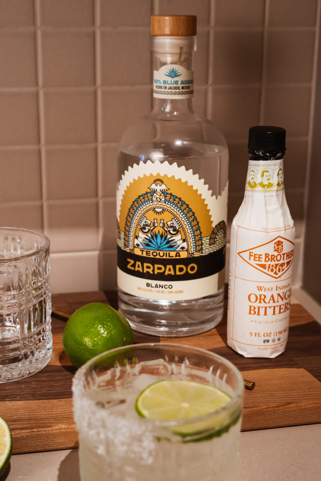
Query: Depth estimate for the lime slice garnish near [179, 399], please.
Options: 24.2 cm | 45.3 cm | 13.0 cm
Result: 45.3 cm
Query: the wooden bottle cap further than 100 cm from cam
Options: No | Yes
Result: No
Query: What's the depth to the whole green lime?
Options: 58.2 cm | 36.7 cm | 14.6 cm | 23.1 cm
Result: 58.2 cm
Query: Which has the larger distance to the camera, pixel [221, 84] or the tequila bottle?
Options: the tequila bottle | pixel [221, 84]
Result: pixel [221, 84]
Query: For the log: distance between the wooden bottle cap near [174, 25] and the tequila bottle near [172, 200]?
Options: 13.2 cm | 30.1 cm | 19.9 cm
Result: 13.2 cm
